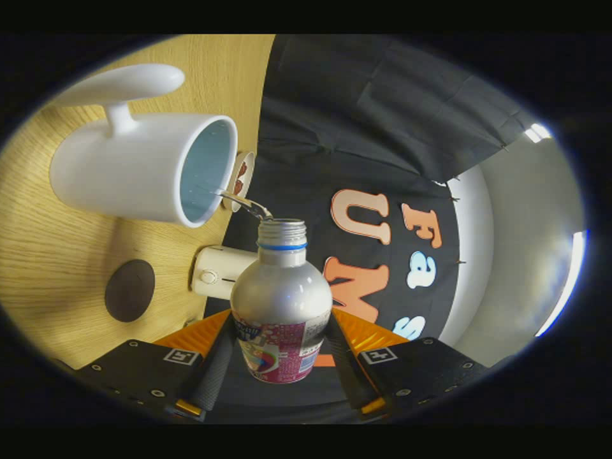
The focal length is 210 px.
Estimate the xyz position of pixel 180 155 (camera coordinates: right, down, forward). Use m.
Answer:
(-0.051, -0.036, 0.071)

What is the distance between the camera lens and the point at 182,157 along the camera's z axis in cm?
7.2

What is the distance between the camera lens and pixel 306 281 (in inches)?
4.41

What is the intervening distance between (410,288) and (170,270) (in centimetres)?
101.1

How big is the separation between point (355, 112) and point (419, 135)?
360mm

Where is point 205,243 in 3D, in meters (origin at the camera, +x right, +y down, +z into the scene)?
(-0.266, 0.043, 0.508)

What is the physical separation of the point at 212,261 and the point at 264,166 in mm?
665

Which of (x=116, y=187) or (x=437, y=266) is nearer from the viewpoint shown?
(x=116, y=187)

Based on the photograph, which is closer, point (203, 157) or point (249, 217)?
point (203, 157)

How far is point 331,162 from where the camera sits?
1021 mm

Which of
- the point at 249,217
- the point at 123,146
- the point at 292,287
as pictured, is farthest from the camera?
the point at 249,217

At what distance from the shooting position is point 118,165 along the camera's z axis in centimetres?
6.0

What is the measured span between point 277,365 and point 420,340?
9.1cm

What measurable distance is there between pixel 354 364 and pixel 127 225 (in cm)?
23.5

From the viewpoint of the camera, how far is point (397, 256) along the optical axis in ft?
3.101

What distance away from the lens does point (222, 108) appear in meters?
0.262

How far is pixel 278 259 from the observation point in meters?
0.111

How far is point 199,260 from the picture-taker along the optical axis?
17.14 inches

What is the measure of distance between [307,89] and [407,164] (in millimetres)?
720

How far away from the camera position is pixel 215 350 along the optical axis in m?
0.079

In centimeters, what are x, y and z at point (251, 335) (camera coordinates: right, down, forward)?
(-3.0, 7.1, 10.5)

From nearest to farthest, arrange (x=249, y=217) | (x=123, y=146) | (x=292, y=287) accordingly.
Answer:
(x=123, y=146) < (x=292, y=287) < (x=249, y=217)

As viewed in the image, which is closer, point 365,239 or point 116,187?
point 116,187
